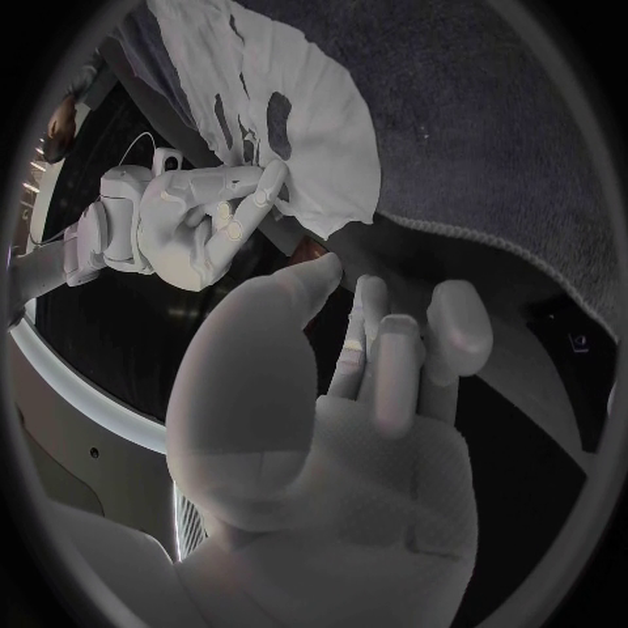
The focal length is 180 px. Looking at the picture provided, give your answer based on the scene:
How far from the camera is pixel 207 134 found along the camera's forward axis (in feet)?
0.456

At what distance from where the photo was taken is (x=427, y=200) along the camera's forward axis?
61 mm

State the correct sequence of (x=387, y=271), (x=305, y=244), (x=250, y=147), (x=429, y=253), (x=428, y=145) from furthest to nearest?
(x=305, y=244), (x=387, y=271), (x=250, y=147), (x=429, y=253), (x=428, y=145)

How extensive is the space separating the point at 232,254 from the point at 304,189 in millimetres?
77

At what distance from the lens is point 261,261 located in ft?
3.463

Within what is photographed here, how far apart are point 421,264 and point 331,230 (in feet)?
0.307

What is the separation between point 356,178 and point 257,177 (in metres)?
0.097

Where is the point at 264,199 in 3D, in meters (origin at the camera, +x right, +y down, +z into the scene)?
(-0.042, -0.075, 0.129)

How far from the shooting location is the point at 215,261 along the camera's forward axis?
14.0cm

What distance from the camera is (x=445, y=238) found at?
0.259 ft

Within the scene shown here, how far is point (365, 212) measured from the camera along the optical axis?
0.319ft

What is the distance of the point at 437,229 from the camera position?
0.064 meters

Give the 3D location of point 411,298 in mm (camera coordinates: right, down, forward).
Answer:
(98, -13, 168)

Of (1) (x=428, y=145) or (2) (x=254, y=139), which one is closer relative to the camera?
(1) (x=428, y=145)

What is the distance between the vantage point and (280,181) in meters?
0.126

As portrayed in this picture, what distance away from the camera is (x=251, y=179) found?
0.431 feet

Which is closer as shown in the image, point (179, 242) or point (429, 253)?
point (429, 253)

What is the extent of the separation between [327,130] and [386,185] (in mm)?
35

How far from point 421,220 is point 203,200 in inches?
6.23

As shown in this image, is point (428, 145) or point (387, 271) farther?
point (387, 271)

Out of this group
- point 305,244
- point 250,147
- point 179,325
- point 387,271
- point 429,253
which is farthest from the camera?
point 179,325

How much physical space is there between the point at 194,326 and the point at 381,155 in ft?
4.008

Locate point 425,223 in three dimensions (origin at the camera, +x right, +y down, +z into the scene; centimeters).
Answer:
(5.0, -3.3, 6.8)
